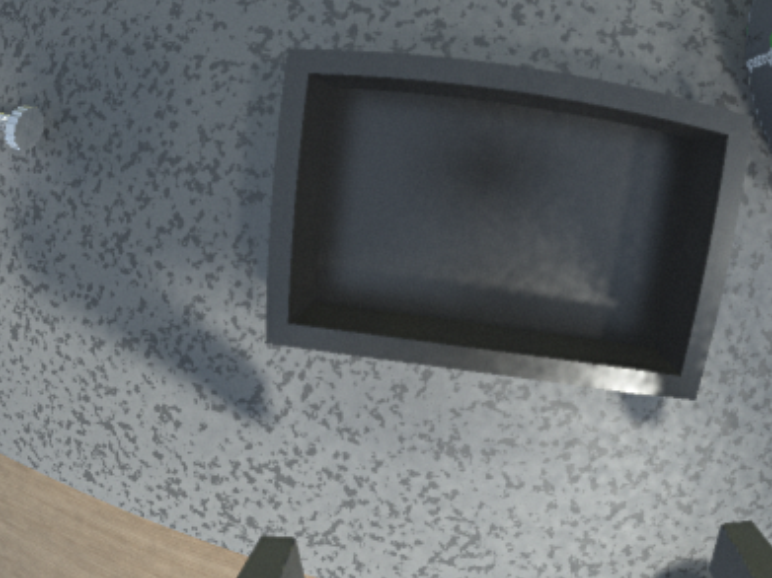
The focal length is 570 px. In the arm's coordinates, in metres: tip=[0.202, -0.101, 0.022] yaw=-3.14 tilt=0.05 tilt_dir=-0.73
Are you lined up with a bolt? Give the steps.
Bolt: pixel (16, 127)
Where the gripper would land: (507, 462)
Gap right in the image ≈ -0.148 m
Gap up in the image ≈ 0.112 m
Image right, in the arm's axes = (cos(yaw), sin(yaw)) = (cos(-3.14), sin(-3.14)) = (-1.000, -0.002)
Image up, in the arm's axes = (-sin(yaw), cos(yaw)) = (0.002, -1.000)
Move = gap right × image right + gap up × image up = -0.148 × (-1.000, -0.002) + 0.112 × (0.002, -1.000) = (0.148, -0.112) m
Target = tip + move = (0.202, -0.101) + (0.148, -0.112) = (0.350, -0.213) m
Distance to move = √(0.148² + (-0.112)²) = 0.186 m
Lined up (within 0.02 m)? 0.186 ≥ 0.02, so no
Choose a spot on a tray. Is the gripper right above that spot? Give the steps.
Tray: pixel (500, 219)
Where the gripper would land: (507, 462)
Gap right in the image ≈ -0.003 m
Gap up in the image ≈ 0.071 m
Image right, in the arm's axes = (cos(yaw), sin(yaw)) = (cos(-3.14), sin(-3.14)) = (-1.000, -0.002)
Image up, in the arm's axes = (-sin(yaw), cos(yaw)) = (0.002, -1.000)
Move = gap right × image right + gap up × image up = -0.003 × (-1.000, -0.002) + 0.071 × (0.002, -1.000) = (0.003, -0.071) m
Target = tip + move = (0.202, -0.101) + (0.003, -0.071) = (0.205, -0.172) m
Distance to move = √(0.003² + (-0.071)²) = 0.071 m
Lined up (within 0.02 m)? 0.071 ≥ 0.02, so no
